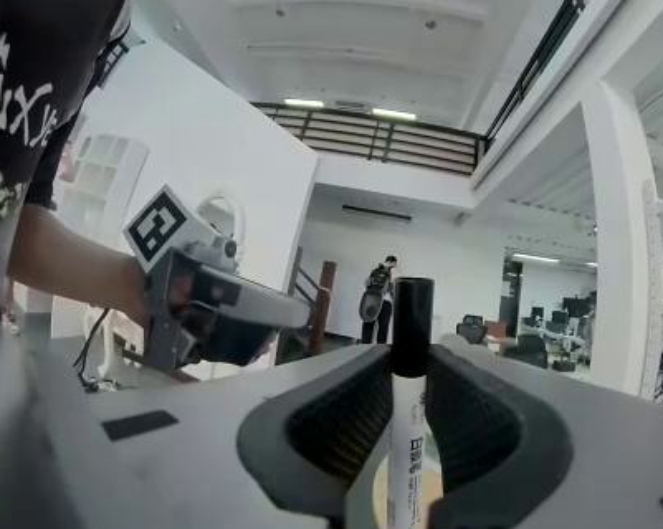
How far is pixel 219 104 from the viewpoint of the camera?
213.4 cm

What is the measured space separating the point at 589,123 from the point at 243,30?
7522 mm

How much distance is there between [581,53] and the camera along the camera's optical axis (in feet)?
2.177

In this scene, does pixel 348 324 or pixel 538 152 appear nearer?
pixel 538 152

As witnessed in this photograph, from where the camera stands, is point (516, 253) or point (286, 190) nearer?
point (286, 190)

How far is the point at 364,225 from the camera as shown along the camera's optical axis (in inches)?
174.59

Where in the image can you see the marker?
(407, 455)

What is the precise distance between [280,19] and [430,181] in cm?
525.4

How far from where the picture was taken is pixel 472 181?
2.921 metres

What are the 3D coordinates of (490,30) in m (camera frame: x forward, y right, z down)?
(2.668, 2.534, -4.218)

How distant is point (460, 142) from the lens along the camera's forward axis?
3244 millimetres

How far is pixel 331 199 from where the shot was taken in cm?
461.1

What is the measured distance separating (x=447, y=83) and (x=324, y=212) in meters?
4.408

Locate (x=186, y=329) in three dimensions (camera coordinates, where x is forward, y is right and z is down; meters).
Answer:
(0.222, -0.131, 0.059)

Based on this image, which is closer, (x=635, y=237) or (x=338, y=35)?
(x=635, y=237)

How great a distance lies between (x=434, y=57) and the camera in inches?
159.58

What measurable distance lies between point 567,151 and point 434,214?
2745 millimetres

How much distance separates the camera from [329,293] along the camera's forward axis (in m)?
3.445
